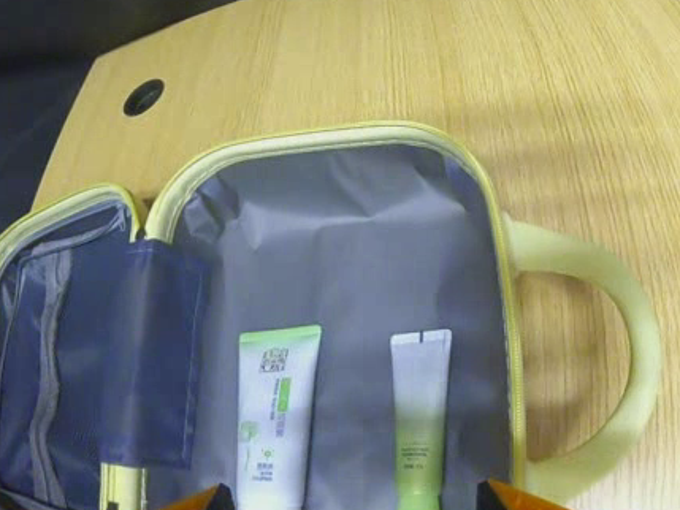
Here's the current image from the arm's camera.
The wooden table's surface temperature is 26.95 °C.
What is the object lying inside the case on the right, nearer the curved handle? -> It is a squeeze tube that fades from white to green.
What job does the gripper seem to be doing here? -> Packing or unpacking toiletries
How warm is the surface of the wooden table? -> The wooden table's surface is at 26.95 °C.
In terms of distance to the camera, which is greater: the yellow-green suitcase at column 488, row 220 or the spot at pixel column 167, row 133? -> the spot at pixel column 167, row 133
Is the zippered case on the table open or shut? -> Wide open
